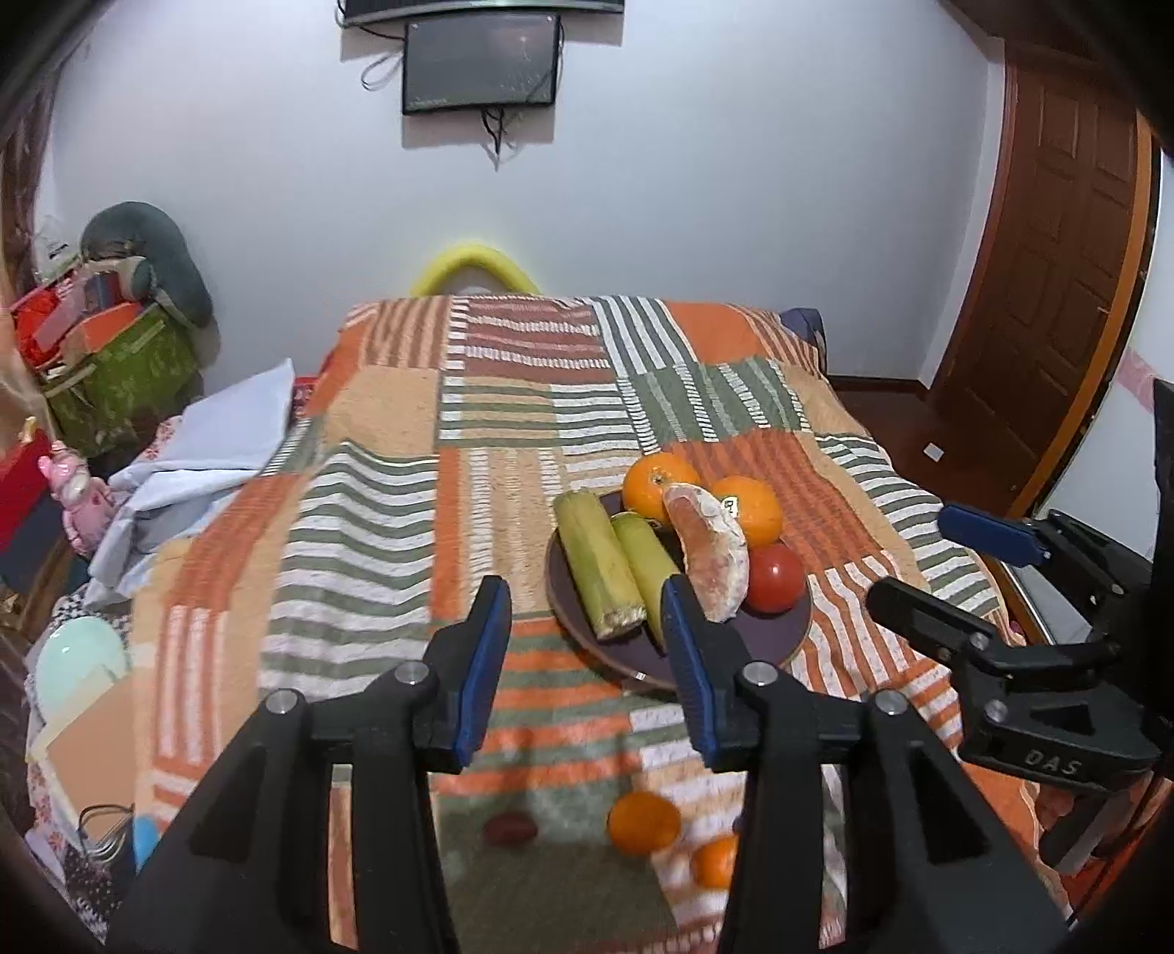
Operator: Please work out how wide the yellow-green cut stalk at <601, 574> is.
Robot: 3.4 cm
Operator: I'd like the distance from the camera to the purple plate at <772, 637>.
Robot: 27.3 cm
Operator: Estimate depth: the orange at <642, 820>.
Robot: 16.9 cm
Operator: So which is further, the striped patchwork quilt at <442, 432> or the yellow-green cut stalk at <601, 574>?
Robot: the striped patchwork quilt
